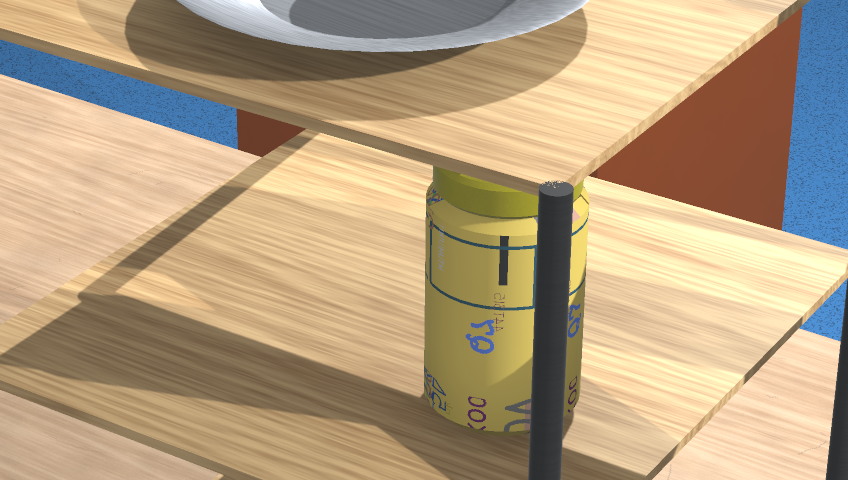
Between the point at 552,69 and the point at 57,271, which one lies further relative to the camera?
the point at 57,271

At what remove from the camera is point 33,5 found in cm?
94.7

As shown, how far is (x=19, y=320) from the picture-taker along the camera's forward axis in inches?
41.70

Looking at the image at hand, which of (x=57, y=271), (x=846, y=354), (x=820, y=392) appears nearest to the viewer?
(x=846, y=354)

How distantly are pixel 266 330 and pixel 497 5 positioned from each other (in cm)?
20.0

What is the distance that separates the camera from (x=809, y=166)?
144.97 inches

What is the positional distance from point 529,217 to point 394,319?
0.493 ft

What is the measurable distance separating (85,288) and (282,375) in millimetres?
119

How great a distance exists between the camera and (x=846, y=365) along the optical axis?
114.4 cm

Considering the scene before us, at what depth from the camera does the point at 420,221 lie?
45.08 inches

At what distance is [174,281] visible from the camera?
1.091 metres

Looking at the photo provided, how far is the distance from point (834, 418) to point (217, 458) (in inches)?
13.66

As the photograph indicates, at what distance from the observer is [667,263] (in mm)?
1111

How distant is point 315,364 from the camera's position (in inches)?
40.50

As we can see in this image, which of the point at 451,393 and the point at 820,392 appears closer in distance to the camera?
the point at 451,393

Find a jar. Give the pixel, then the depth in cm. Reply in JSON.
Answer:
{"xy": [490, 302], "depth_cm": 94.4}

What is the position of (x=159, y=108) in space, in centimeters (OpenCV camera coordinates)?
(-42.8, -21.3, 384.3)

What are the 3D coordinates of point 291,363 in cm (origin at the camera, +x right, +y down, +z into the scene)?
(-5.7, 5.4, 102.9)
